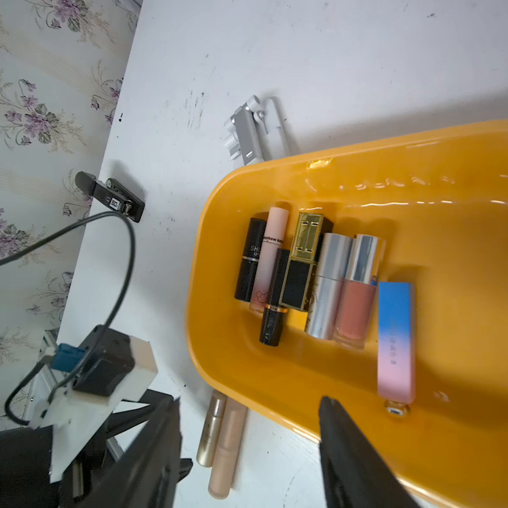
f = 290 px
Q: Tell me the distance from the camera to the lipstick at x=256, y=228.
A) 27.0cm
B) 54.8cm
A: A
Q: What's the sideways correction so the jaws line up with the lipstick at x=256, y=228?
A: Right: 1.0cm.
